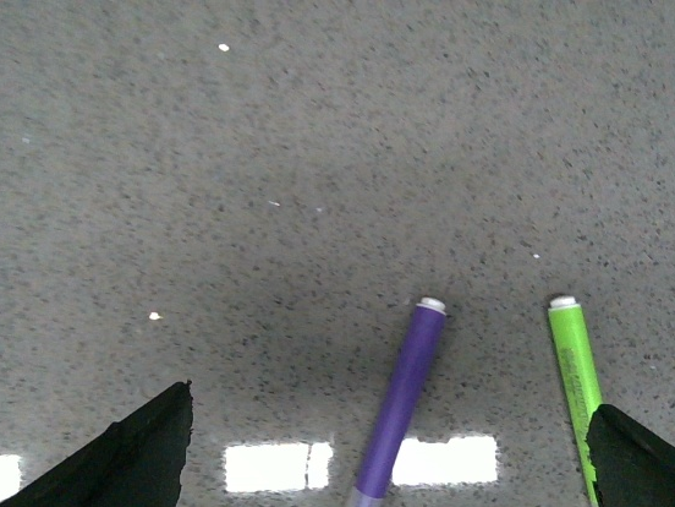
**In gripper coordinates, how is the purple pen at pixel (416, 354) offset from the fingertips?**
2.5 centimetres right, then 6.9 centimetres down, then 11.2 centimetres forward

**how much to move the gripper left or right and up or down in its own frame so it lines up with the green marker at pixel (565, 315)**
9.9 centimetres right, then 5.6 centimetres down

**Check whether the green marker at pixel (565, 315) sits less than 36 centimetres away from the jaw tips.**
yes

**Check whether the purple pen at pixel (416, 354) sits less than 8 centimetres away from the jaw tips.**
no

